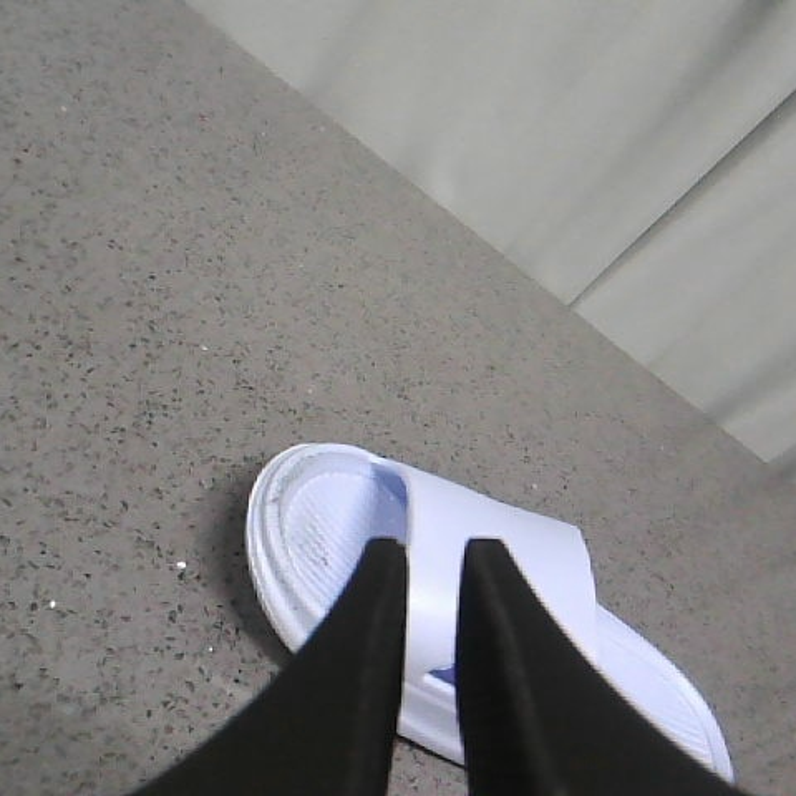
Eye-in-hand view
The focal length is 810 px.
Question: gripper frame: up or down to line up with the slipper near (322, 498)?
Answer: Down.

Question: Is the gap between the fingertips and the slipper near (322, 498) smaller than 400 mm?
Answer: Yes.

